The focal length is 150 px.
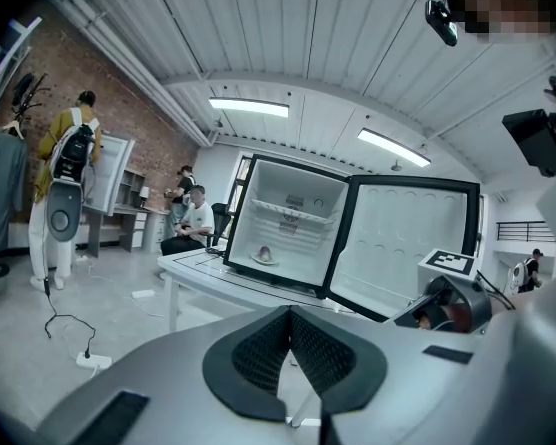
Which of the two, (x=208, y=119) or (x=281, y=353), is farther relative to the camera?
(x=208, y=119)

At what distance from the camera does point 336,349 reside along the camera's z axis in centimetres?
5.7

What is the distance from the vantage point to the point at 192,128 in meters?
2.736

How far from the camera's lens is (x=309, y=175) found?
58.7 centimetres

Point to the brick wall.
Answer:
[73, 68]

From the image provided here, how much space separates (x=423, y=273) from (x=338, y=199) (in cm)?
51.9

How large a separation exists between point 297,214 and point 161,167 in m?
3.396

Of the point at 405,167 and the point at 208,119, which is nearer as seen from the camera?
the point at 405,167

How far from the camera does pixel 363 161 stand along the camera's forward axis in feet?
9.769

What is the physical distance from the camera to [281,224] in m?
0.779

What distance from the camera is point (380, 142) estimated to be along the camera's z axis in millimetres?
1735

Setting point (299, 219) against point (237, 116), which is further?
point (237, 116)

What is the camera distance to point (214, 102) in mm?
1884

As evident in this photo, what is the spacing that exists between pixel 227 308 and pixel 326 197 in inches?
27.79

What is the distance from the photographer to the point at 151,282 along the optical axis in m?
1.443

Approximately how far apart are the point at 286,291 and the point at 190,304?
446mm

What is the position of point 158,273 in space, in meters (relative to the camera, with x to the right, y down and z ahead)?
(-1.636, 0.668, 1.702)

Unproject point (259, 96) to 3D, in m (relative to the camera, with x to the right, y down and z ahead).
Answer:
(-0.313, -2.012, 2.039)
